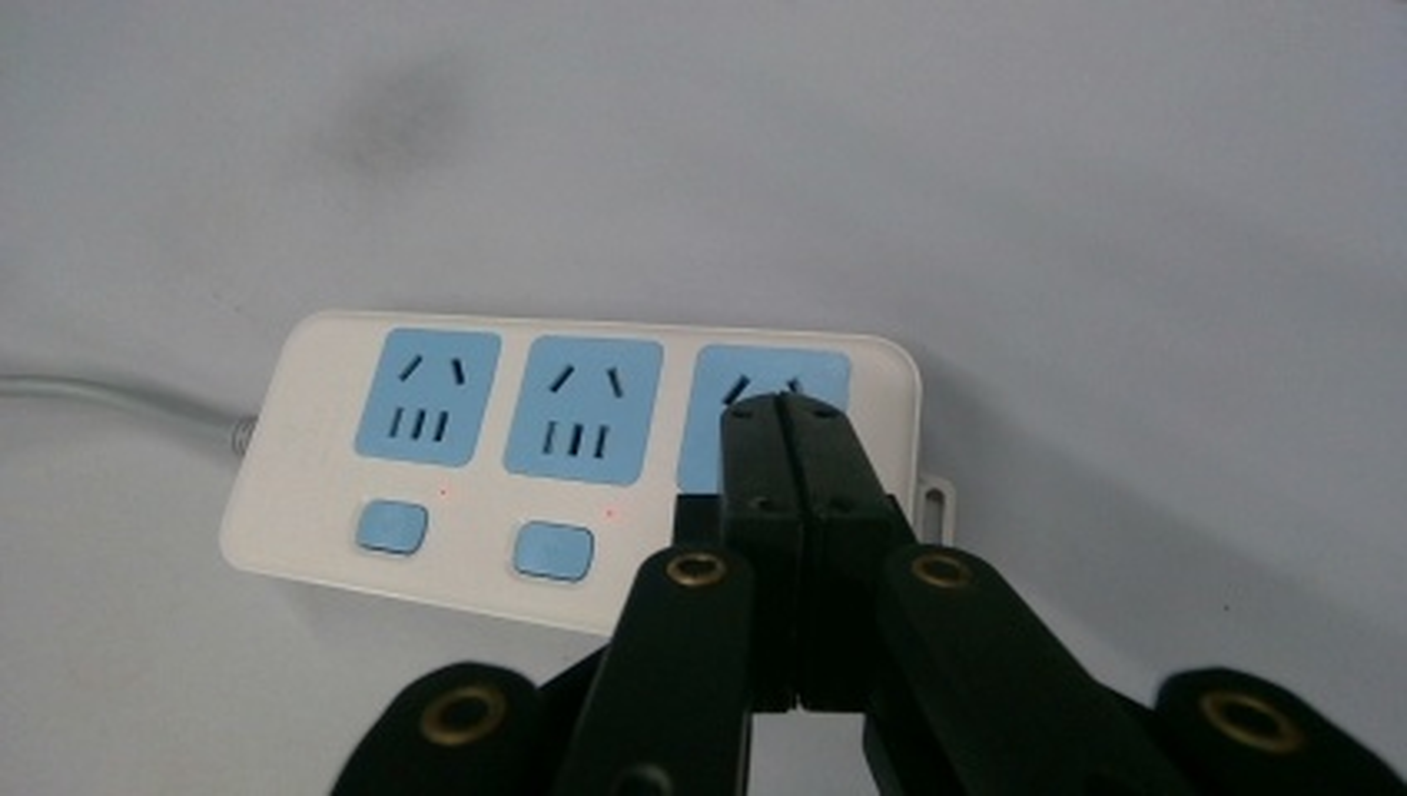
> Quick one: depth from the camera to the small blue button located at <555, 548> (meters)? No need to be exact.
Roughly 0.16 meters from the viewpoint.
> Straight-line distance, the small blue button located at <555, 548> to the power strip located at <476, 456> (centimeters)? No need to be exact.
It's about 3 centimeters.
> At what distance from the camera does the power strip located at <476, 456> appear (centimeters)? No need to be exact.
About 17 centimeters.
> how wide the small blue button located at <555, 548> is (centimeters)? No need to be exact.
Around 1 centimeter across.
